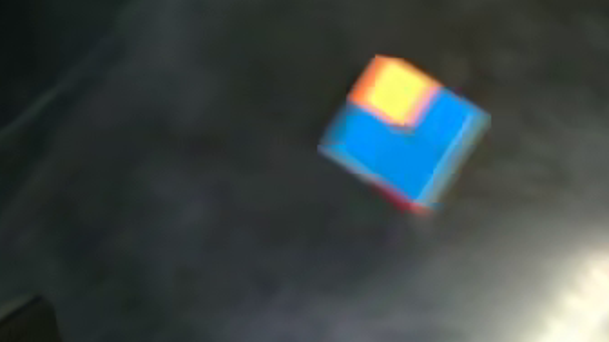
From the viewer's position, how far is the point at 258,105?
1.070ft

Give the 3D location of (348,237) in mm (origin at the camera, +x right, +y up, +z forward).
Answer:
(23, -34, 309)

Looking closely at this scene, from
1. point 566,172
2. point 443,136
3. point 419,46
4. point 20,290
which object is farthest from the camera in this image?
point 20,290

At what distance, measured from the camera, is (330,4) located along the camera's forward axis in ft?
1.067

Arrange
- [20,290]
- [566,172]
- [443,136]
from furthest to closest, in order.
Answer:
[20,290]
[566,172]
[443,136]

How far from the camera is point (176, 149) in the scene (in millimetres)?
331

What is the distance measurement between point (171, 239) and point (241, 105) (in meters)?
0.081

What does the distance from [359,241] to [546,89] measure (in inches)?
4.94

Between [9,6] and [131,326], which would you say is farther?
[9,6]

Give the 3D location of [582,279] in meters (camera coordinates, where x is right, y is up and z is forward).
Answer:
(0.137, -0.053, 0.286)

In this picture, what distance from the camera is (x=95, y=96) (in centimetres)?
34.3

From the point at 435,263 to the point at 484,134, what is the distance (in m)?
0.071

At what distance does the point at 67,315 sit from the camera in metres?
0.331

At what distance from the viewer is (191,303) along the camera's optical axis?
0.320 metres

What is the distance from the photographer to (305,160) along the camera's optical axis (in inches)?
12.51

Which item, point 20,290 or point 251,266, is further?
point 20,290

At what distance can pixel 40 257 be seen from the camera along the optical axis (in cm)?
33.8

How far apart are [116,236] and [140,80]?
3.43 inches

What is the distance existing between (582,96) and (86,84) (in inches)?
10.74

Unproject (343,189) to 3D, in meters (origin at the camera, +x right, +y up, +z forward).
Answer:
(0.021, -0.009, 0.312)

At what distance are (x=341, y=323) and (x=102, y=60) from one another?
19.8 cm

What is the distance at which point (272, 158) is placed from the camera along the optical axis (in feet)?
1.052
